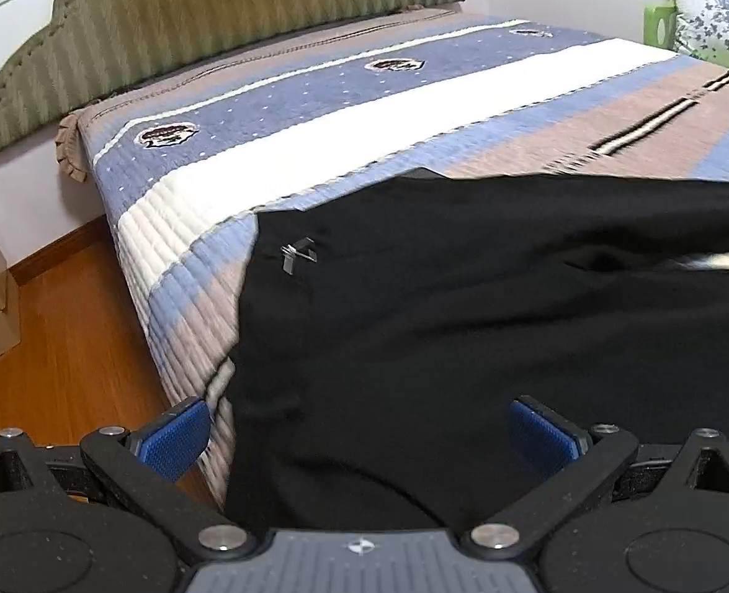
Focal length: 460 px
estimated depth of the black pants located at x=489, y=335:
28.0 cm
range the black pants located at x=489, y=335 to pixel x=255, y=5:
171.3 cm
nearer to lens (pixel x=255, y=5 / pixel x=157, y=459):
Pixel x=157, y=459
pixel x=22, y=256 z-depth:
140.5 cm
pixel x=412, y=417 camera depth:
23.7 cm
